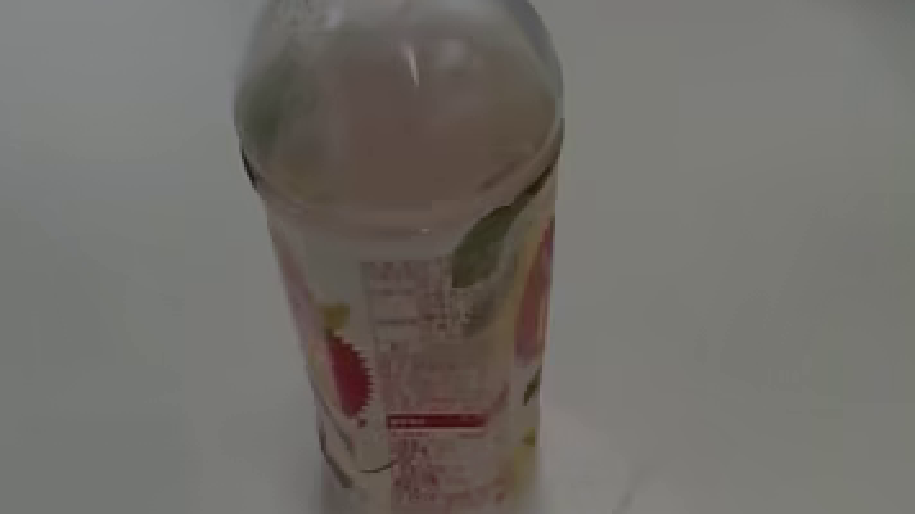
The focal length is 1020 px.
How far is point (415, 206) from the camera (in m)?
0.19
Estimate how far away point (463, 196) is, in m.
0.19
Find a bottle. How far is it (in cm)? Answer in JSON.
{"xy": [402, 134], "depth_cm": 18.1}
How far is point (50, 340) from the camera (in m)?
0.34
